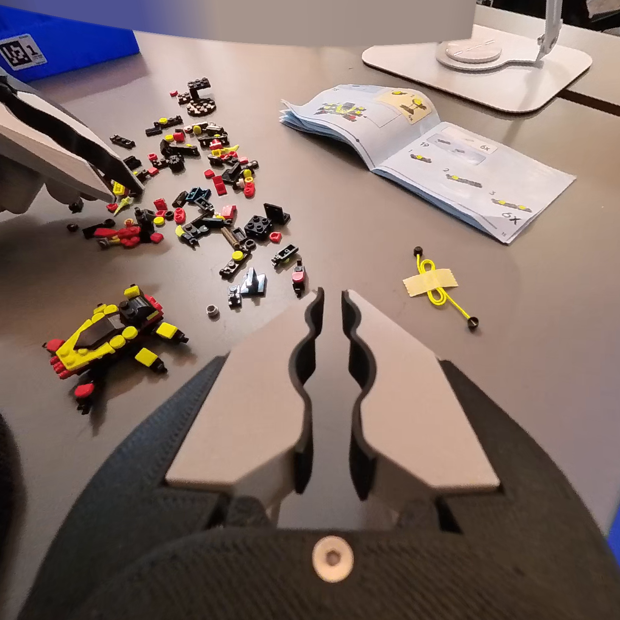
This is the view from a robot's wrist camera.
[request] Ranking the surface at (66, 298) and the surface at (435, 320) by distance from the camera, which comes out farther?
[reply] The surface at (66, 298).
[request] Does the surface at (588, 373) fall at a range of less than 40 centimeters from the camera? Yes or no?
[reply] Yes.
[request] Measure how far the surface at (296, 273) and the surface at (294, 66) are from each other. Round it.
[reply] 34 centimeters.
[request] how about the surface at (158, 72), is it farther than 30 centimeters from the camera
Yes or no?
[reply] Yes.
[request] How far off is the surface at (231, 311) from the surface at (435, 320)? Round it.
[reply] 13 centimeters.
[request] If I drew a straight line from the surface at (588, 373) to the surface at (66, 298), how long would it be? Round it.
[reply] 34 centimeters.
[request] From the camera's viewpoint, is the surface at (296, 273) closer in than the surface at (294, 66)? Yes or no?
[reply] Yes.
[request] Estimate the distance between the camera and the surface at (231, 311). Round it.
[reply] 24 centimeters.
